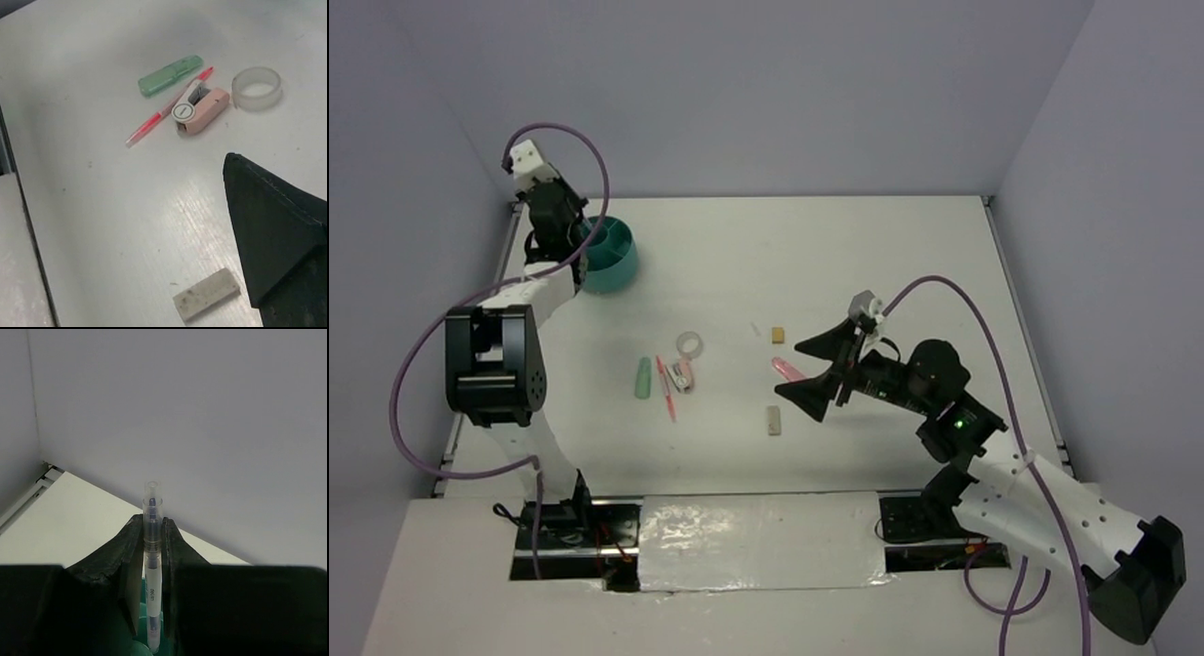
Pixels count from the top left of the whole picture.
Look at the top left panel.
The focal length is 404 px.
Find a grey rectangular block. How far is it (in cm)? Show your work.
Location: (206, 295)
Endpoints: (177, 310), (234, 279)
Size in pixels = √((234 - 177)² + (310 - 279)²) = 65 px
Actual size ≈ 5.4 cm
Distance = focal length · actual size / size in pixels = 404 · 5.4 / 65 = 33.6 cm
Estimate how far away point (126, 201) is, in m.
0.419
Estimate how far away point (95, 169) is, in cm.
45.6
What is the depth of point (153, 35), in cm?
57.0
